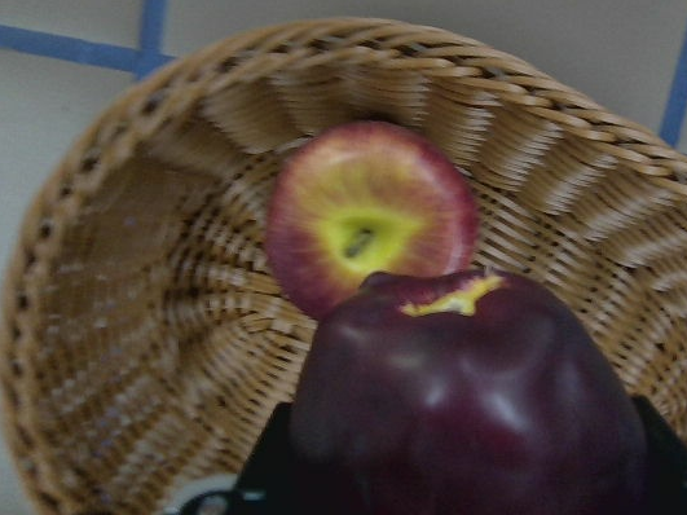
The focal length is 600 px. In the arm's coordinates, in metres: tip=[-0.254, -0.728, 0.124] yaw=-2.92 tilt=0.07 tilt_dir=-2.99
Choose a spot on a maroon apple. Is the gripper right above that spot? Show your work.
Maroon apple: pixel (471, 412)
Spot straight below the gripper: (458, 421)
Gap right in the image: about -0.001 m
Gap up in the image: about 0.015 m
Image right, in the arm's axes = (cos(yaw), sin(yaw)) = (cos(-2.92), sin(-2.92)) = (-0.976, -0.220)
Image up, in the arm's axes = (-sin(yaw), cos(yaw)) = (0.220, -0.976)
Move = gap right * image right + gap up * image up = -0.001 * (-0.976, -0.220) + 0.015 * (0.220, -0.976) = (0.004, -0.014) m
New position = tip + move = (-0.254, -0.728) + (0.004, -0.014) = (-0.250, -0.742) m
Length of the move = sqrt(0.004^2 + (-0.014)^2) = 0.015 m
Lined up (within 0.02 m)? 0.015 < 0.02, so yes
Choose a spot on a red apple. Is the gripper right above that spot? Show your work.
Red apple: pixel (369, 218)
Spot straight below the gripper: (458, 421)
Gap right in the image: about -0.023 m
Gap up in the image: about 0.049 m
Image right, in the arm's axes = (cos(yaw), sin(yaw)) = (cos(-2.92), sin(-2.92)) = (-0.976, -0.220)
Image up, in the arm's axes = (-sin(yaw), cos(yaw)) = (0.220, -0.976)
Move = gap right * image right + gap up * image up = -0.023 * (-0.976, -0.220) + 0.049 * (0.220, -0.976) = (0.033, -0.043) m
New position = tip + move = (-0.254, -0.728) + (0.033, -0.043) = (-0.221, -0.771) m
Length of the move = sqrt(0.033^2 + (-0.043)^2) = 0.054 m
Lined up (within 0.02 m)? 0.054 >= 0.02, so no
